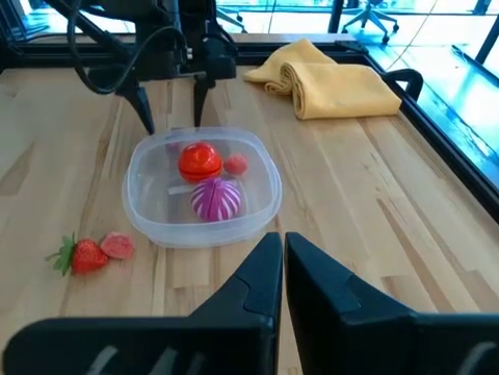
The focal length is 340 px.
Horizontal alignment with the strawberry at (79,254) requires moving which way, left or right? Left
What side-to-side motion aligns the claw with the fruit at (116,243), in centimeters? Left 15.4 cm
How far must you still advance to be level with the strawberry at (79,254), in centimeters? 19.1 cm
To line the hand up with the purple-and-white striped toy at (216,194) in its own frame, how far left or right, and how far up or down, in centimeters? Left 5.4 cm / down 8.7 cm
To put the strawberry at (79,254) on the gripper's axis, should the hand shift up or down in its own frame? Down
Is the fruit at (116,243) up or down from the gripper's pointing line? Down
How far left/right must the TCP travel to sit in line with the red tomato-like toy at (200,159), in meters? Left 0.078 m
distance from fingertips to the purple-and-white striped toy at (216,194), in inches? 11.3 in
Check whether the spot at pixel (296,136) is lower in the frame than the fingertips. No
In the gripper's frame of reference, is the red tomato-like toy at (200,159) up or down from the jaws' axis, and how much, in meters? Down 0.058 m
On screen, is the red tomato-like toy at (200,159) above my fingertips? Yes
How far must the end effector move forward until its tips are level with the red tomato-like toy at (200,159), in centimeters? 31.0 cm
